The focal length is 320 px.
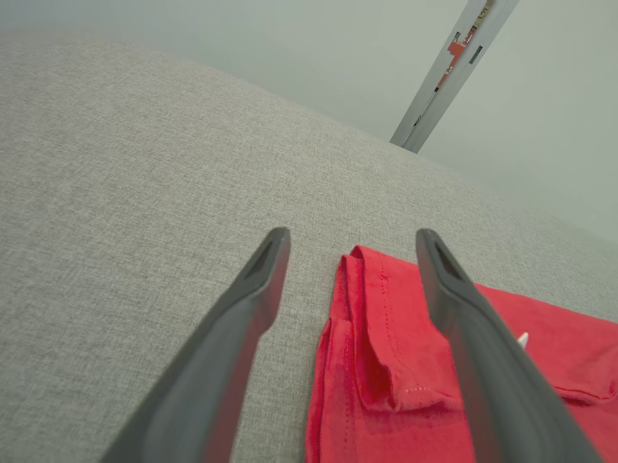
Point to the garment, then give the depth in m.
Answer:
[394, 359], 0.164 m

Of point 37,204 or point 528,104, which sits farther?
point 528,104

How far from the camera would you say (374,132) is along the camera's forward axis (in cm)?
68.7

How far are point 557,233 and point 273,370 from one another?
41.4 centimetres

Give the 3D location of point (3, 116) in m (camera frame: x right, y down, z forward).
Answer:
(-0.199, -0.075, 0.212)

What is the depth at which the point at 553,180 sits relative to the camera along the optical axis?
28.05 inches

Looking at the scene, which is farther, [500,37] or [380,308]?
[500,37]

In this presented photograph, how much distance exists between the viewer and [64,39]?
31.3 centimetres

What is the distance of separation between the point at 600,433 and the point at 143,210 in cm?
31.8

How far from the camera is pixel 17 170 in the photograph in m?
0.186

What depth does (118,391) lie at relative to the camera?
134 mm

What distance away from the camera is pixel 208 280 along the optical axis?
17.5 centimetres

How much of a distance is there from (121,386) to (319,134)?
0.277 m

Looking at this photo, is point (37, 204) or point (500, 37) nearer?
point (37, 204)

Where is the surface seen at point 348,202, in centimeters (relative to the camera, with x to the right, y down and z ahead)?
(3.4, -2.5, 26.0)

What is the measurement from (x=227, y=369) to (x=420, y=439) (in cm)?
13.6

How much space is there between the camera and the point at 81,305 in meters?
0.150

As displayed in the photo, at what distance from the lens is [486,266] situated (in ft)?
0.855
